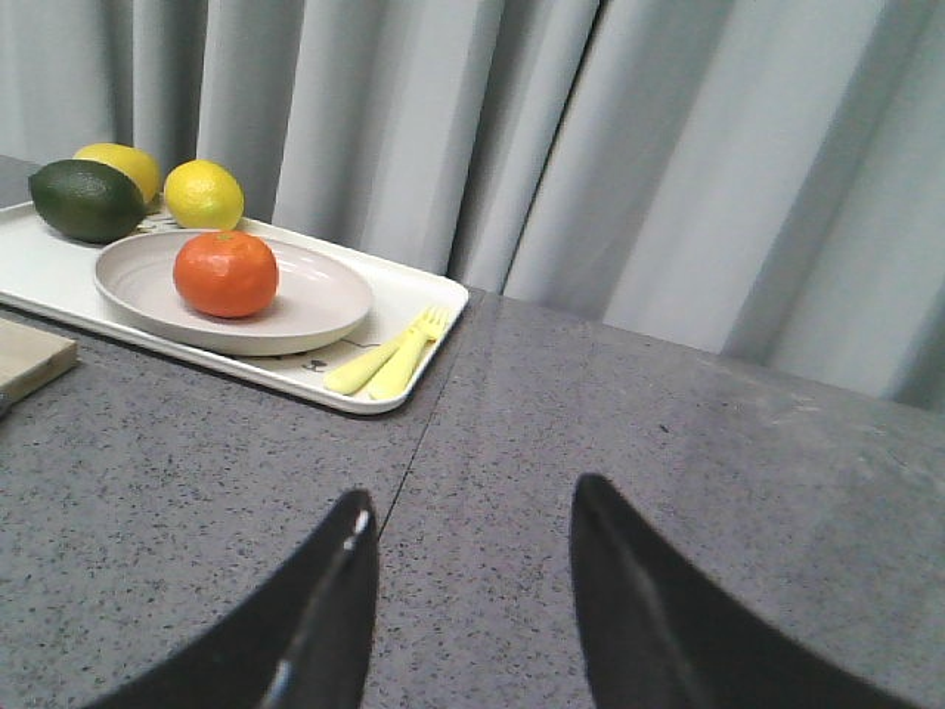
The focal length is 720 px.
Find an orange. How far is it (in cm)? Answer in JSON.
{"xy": [225, 269], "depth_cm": 51.6}
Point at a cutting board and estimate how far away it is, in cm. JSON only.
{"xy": [34, 355], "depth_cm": 42.5}
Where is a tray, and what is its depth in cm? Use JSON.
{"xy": [47, 269], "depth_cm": 57.3}
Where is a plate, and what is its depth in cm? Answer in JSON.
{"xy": [322, 302], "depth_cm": 62.8}
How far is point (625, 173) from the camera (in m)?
0.672
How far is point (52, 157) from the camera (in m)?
0.744
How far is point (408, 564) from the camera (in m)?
0.356
